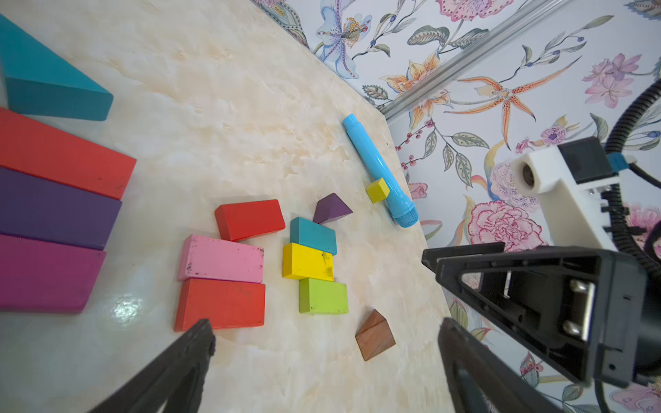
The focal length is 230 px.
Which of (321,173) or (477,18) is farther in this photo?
(477,18)

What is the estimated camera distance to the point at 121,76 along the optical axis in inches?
7.17

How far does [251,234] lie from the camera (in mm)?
201

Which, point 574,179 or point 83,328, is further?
point 574,179

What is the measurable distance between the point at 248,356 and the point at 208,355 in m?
0.103

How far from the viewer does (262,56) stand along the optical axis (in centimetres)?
33.4

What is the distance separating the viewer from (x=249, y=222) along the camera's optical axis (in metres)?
0.203

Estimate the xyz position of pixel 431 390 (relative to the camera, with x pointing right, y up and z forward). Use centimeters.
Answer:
(15.9, -27.1, 35.3)

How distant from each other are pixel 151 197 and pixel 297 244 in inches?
4.91

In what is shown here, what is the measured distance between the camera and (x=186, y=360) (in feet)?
0.255

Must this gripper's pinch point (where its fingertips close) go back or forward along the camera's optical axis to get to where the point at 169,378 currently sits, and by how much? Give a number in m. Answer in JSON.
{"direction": "back", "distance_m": 0.025}

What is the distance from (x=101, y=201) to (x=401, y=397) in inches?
14.35

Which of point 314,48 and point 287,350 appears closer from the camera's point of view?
point 287,350

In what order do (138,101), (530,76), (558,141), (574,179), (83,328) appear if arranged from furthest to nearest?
(530,76) → (558,141) → (138,101) → (574,179) → (83,328)

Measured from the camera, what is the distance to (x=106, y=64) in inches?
6.98

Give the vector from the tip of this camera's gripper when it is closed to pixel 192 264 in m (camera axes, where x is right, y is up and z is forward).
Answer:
(-0.093, 0.010, 0.064)

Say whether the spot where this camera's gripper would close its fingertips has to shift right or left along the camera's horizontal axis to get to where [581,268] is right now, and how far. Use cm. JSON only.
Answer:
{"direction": "right", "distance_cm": 13.3}

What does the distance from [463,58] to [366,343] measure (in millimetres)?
678

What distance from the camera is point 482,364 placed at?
0.070 m

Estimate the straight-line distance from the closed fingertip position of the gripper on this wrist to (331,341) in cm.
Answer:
17.2

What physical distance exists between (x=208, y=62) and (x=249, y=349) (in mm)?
271

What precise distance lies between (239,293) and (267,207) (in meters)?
0.077

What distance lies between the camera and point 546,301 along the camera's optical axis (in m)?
0.129

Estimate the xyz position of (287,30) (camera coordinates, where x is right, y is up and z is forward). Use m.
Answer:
(-0.079, 0.321, 0.464)

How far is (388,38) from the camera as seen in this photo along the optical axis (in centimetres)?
52.6

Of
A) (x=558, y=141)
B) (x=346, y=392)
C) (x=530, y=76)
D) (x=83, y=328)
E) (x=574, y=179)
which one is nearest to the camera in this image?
(x=83, y=328)

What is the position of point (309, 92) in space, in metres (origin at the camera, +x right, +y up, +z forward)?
(-0.031, 0.176, 0.400)
